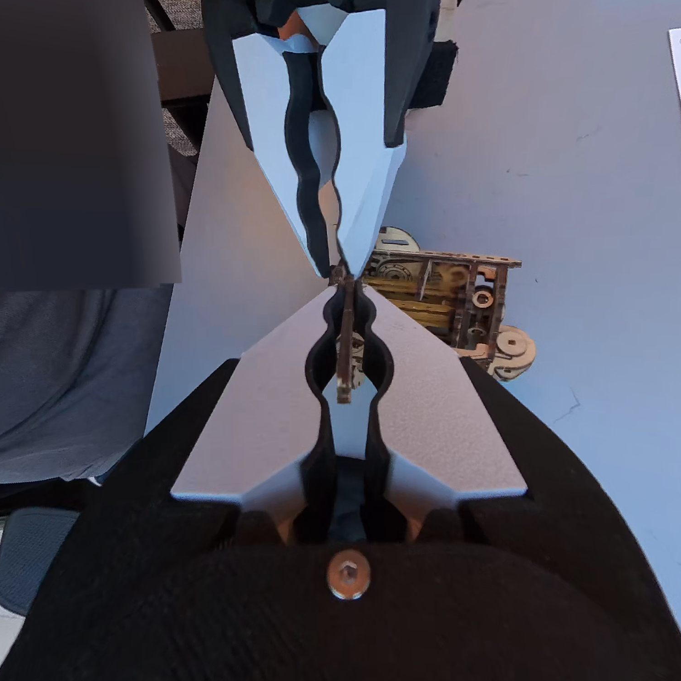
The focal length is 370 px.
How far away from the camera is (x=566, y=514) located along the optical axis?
2.41 inches

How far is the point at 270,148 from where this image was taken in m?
0.155

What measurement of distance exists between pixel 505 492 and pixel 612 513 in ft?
0.055

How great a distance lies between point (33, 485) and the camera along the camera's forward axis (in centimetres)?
49.4

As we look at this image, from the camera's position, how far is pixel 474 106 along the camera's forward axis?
0.247 meters

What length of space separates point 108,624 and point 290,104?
0.160 metres

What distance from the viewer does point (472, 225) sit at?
0.236 meters

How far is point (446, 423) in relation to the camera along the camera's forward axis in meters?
0.078

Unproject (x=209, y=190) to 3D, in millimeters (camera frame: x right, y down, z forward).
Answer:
(-97, -115, 274)

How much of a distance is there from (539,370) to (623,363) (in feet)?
0.156

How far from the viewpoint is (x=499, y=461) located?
7.0cm

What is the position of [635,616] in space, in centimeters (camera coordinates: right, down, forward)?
(4.0, 3.7, 5.0)

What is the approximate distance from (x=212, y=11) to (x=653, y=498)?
31.4 cm

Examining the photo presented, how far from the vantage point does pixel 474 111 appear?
9.71 inches

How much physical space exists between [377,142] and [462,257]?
0.062 metres

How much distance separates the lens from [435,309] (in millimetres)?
167

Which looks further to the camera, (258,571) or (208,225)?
(208,225)

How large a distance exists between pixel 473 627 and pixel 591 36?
35.7 centimetres

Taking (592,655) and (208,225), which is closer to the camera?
(592,655)

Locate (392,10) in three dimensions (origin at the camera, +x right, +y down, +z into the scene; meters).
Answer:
(0.017, -0.105, 0.109)
